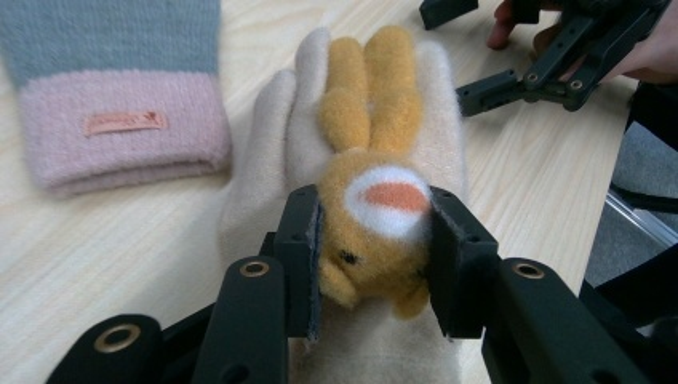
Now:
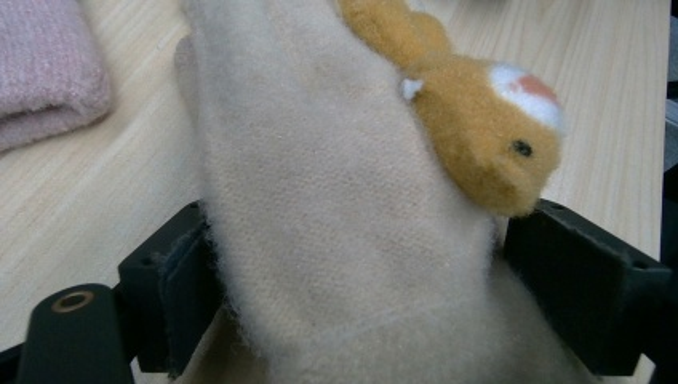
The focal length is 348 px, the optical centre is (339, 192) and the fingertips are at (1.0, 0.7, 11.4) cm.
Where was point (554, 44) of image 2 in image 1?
[526, 172]
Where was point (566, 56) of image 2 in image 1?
[533, 184]
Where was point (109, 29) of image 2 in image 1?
[233, 106]
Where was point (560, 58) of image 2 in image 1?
[529, 184]
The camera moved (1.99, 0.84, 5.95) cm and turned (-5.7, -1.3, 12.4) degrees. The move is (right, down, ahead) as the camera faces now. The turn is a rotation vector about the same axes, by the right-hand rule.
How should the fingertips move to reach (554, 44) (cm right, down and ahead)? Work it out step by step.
In image 1: (526, 172)
Lens distortion: small
Corrected for the turn = (526, 172) rotated by (5.7, 1.3, -12.4) degrees = (527, 95)
Parallax in y = 95 - 44 = 51 px
Pixels from centre = 95 - 192 = -97 px
Depth = (focal length * move down - pixels from centre * move ahead) / parallax = (348 * 0.84 - (-97) * 5.95) / 51 = (292.32 - (-577.15)) / 51 = 869.47 / 51 = 17.0 cm
Right of the camera = (x - centre x) * depth / focal length = (554 - 339) * 17.0 / 348 = 10.5 cm
Down from the camera = (y - centre y) * depth / focal length = (44 - 192) * 17.0 / 348 = -7.2 cm
Offset = (right, down, depth) - fingertips = (10.5, -7.2, 17.0) - (1.0, 0.7, 11.4) = (9.5, -7.9, 5.6) cm
Between the fingers? no
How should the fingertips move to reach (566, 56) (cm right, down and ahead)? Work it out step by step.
In image 1: (533, 184)
Lens distortion: small
Corrected for the turn = (533, 184) rotated by (5.7, 1.3, -12.4) degrees = (536, 105)
Parallax in y = 105 - 56 = 49 px
Pixels from centre = 105 - 192 = -87 px
Depth = (focal length * move down - pixels from centre * move ahead) / parallax = (348 * 0.84 - (-87) * 5.95) / 49 = (292.32 - (-517.65)) / 49 = 809.97 / 49 = 16.5 cm
Right of the camera = (x - centre x) * depth / focal length = (566 - 339) * 16.5 / 348 = 10.8 cm
Down from the camera = (y - centre y) * depth / focal length = (56 - 192) * 16.5 / 348 = -6.4 cm
Offset = (right, down, depth) - fingertips = (10.8, -6.4, 16.5) - (1.0, 0.7, 11.4) = (9.8, -7.1, 5.1) cm
Between the fingers? no
